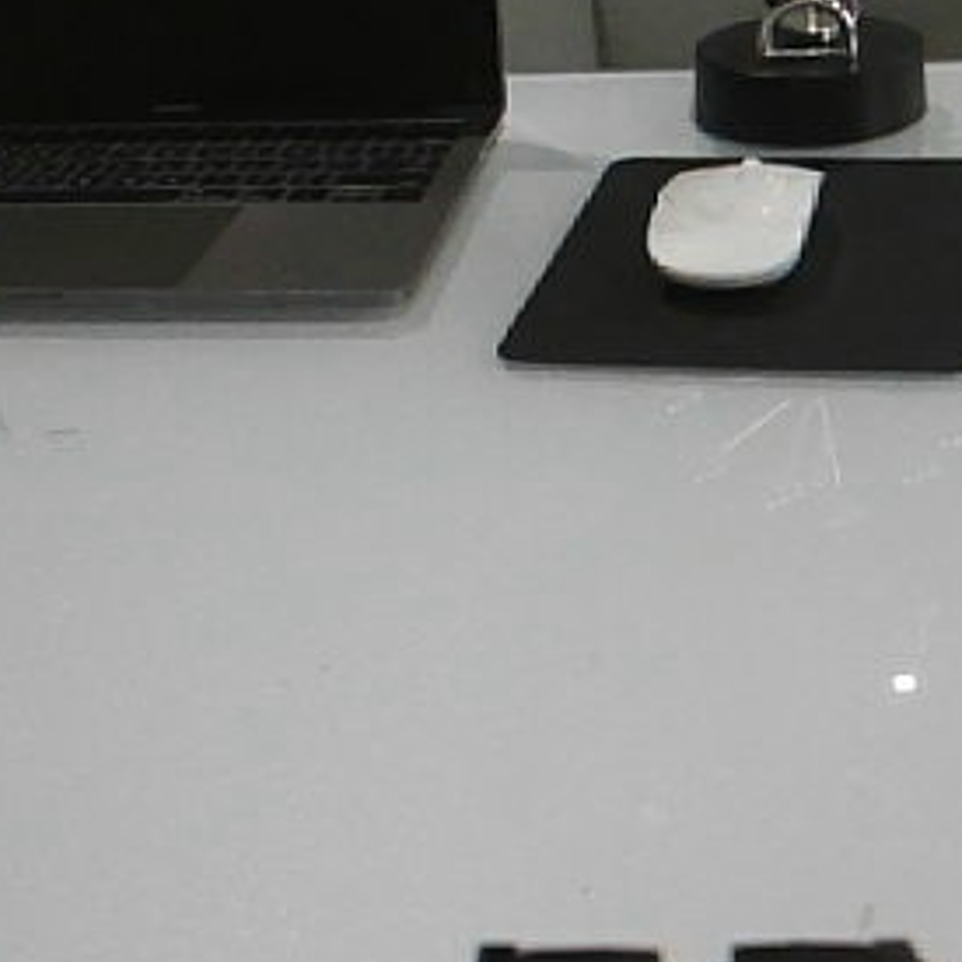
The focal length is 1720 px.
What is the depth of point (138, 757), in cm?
40.6
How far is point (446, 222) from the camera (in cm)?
67.3
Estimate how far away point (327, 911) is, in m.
0.357
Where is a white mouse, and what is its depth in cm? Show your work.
Position in the image: (736, 225)
Edges: (653, 209), (807, 241)
Size in pixels = sqrt((807 - 653)^2 + (241 - 209)^2) = 157 px
True size: about 6.0 cm
Distance from the camera = focal length * true size / size in pixels = 1720 * 6.0 / 157 = 65.7 cm
